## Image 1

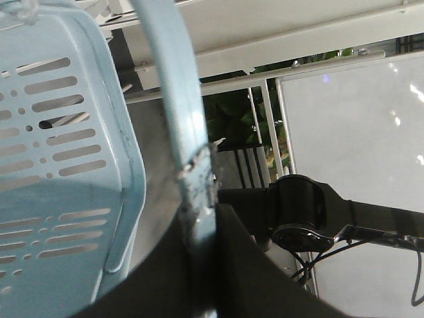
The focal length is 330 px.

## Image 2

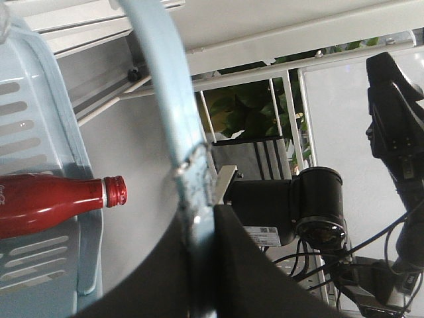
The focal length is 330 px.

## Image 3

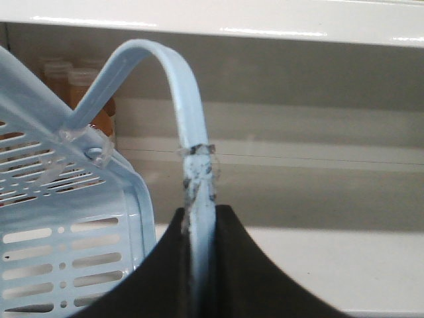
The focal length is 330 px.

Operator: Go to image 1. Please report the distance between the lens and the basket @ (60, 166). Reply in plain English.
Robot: I'd estimate 29.3 centimeters.
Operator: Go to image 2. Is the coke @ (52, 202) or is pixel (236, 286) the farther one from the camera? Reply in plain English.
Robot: The coke @ (52, 202) lies farther out.
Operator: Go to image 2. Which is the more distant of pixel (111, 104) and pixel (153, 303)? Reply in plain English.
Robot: Pixel (111, 104), it's more distant.
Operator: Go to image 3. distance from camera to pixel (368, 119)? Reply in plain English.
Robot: I'd say 63.4 centimeters.
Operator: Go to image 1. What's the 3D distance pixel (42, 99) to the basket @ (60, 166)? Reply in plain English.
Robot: About 6.0 centimeters.
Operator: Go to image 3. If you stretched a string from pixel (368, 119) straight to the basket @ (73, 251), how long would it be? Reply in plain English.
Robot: roughly 56.6 centimeters
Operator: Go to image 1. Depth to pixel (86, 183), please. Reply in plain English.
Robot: Looks like 30.2 centimeters.
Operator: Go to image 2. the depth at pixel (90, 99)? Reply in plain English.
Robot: I'd say 134.1 centimeters.
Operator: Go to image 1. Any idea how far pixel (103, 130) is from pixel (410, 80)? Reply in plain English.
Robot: Approximately 101.9 centimeters.
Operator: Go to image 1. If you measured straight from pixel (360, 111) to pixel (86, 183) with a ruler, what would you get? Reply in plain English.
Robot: 101.7 centimeters
